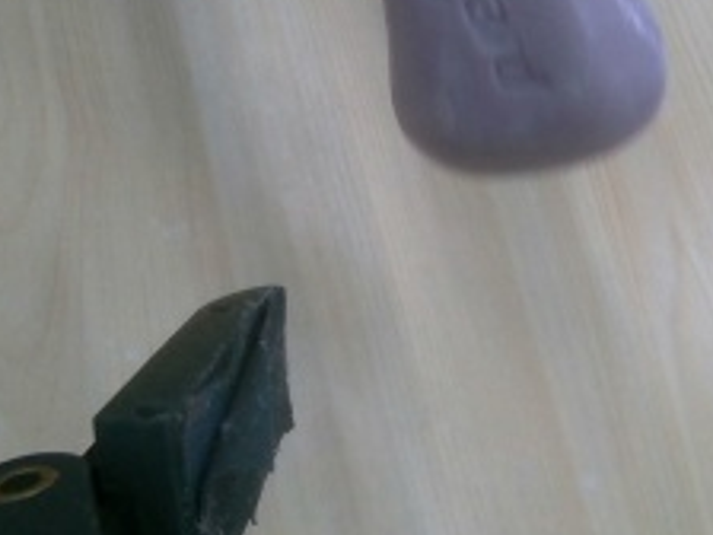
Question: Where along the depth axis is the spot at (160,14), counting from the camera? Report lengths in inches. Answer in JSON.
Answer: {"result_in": 7.5}

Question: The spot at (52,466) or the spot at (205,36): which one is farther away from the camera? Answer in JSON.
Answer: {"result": "spot at (205,36)"}

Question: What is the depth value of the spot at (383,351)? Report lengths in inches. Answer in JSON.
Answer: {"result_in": 7.2}

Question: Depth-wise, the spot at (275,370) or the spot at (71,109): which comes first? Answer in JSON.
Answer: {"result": "spot at (275,370)"}

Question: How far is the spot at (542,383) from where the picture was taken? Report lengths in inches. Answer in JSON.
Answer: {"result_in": 7.7}

